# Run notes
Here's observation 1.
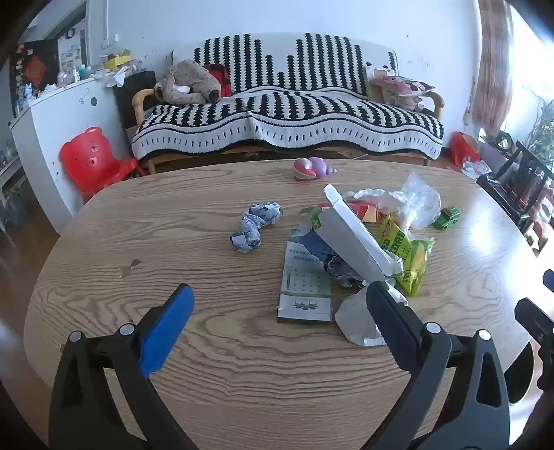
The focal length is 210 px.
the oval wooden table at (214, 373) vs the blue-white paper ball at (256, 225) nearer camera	The oval wooden table.
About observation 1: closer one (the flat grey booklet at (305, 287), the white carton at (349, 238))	The white carton.
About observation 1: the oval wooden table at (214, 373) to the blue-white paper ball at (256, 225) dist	0.197 meters.
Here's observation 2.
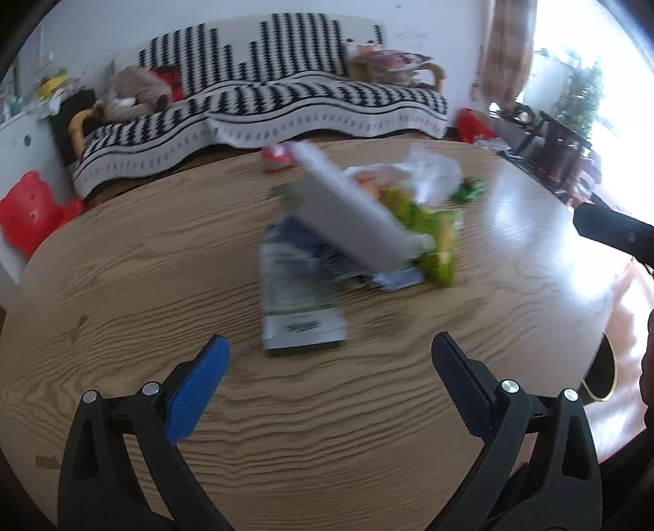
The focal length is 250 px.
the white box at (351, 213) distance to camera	0.157 meters.
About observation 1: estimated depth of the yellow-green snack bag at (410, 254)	0.210 meters.
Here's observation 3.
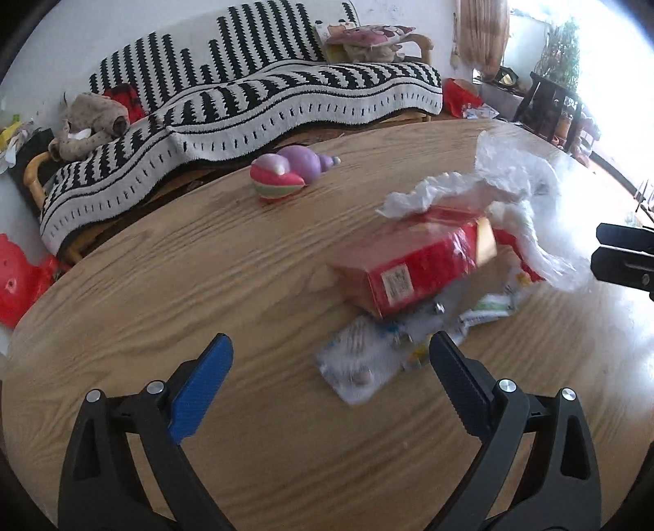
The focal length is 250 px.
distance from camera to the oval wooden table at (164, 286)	0.171 meters.
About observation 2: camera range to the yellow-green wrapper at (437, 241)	0.207 meters.
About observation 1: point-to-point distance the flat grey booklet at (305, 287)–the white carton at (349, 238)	0.079 meters.
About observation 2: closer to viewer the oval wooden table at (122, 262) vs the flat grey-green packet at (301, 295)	The flat grey-green packet.
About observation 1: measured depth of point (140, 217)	0.343 meters.
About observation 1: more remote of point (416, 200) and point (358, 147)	Point (358, 147).
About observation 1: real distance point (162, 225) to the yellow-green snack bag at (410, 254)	0.369 meters.
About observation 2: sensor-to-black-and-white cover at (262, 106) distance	0.727 meters.
